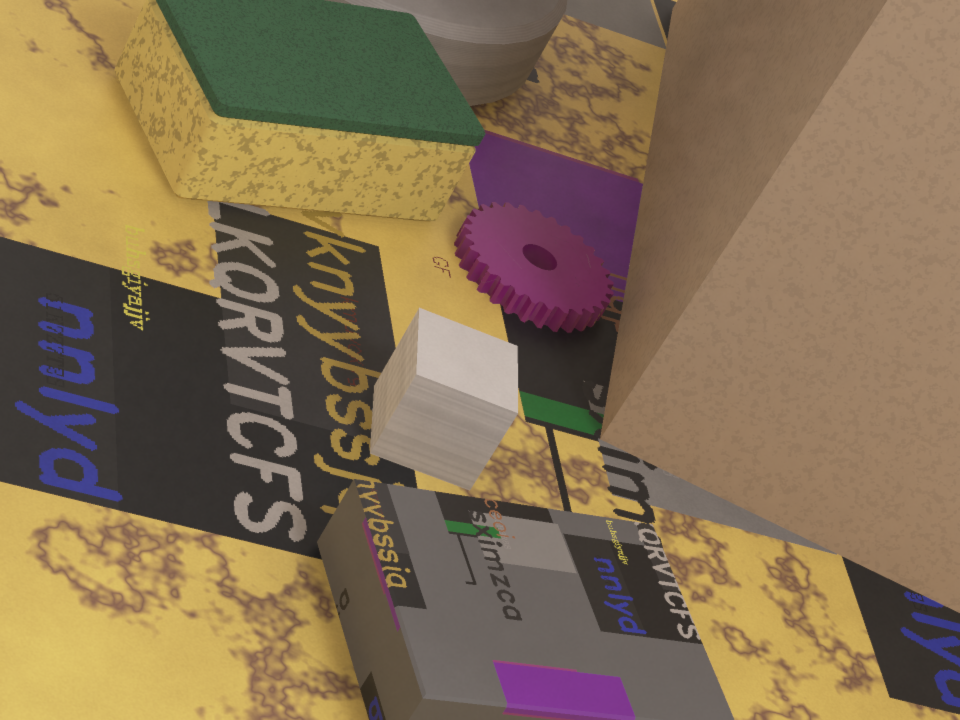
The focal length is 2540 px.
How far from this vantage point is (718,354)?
2.442 ft

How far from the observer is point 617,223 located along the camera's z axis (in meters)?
0.868

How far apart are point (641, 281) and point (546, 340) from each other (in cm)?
4.4

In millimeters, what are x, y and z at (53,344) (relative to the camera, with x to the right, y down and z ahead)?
(-115, -4, 684)

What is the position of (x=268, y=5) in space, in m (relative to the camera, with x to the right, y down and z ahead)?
(-0.066, -0.110, 0.792)

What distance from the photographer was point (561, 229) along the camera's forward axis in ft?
2.729

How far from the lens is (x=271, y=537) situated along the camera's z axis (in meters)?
0.665

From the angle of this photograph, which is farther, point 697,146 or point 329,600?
point 697,146

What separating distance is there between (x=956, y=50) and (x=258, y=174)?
0.213 metres

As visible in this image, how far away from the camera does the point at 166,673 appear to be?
611mm

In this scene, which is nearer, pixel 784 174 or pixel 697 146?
pixel 784 174

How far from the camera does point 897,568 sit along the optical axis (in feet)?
2.552

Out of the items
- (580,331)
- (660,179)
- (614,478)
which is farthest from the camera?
(660,179)

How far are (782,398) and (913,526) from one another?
0.198 ft

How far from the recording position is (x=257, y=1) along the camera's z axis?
79.1 centimetres

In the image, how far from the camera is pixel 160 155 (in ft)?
2.515

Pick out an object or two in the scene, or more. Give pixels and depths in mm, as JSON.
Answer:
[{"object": "block", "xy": [445, 399], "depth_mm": 699}, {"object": "gear", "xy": [533, 267], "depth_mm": 807}]

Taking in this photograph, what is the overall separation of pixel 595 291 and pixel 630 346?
33mm
